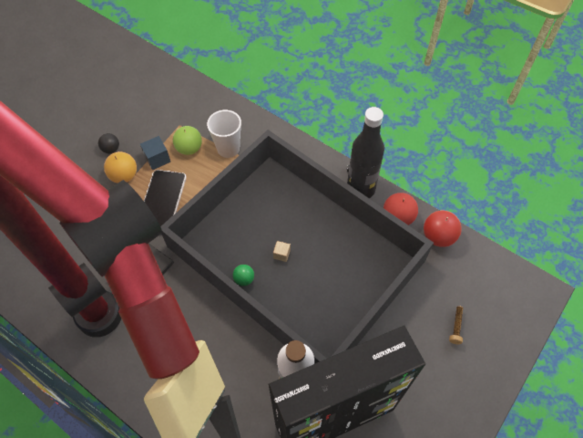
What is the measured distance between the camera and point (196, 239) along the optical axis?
111.9cm

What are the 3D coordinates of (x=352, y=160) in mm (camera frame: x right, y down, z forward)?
(114, -111, 1079)

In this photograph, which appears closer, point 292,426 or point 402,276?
point 292,426

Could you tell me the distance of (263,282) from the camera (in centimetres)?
107.3

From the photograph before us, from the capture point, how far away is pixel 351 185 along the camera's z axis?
1.141 meters

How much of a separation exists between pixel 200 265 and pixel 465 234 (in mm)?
516

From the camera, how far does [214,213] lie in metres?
1.148

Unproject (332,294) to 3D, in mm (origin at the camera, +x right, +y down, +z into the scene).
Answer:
(77, 139, 1060)

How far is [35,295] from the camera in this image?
106.6 cm

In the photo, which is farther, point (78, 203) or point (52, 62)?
point (52, 62)

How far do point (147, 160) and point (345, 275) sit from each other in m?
0.485

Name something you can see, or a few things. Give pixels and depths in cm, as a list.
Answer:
- cup (225, 127): 120.9 cm
- bolt (457, 328): 101.2 cm

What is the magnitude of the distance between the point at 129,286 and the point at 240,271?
0.537 meters

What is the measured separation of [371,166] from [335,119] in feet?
4.137

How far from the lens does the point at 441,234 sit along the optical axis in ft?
3.484

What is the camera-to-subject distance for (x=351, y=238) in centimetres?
111.7

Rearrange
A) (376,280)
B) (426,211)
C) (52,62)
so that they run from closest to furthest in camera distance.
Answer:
(376,280), (426,211), (52,62)

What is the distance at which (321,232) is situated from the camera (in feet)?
3.691
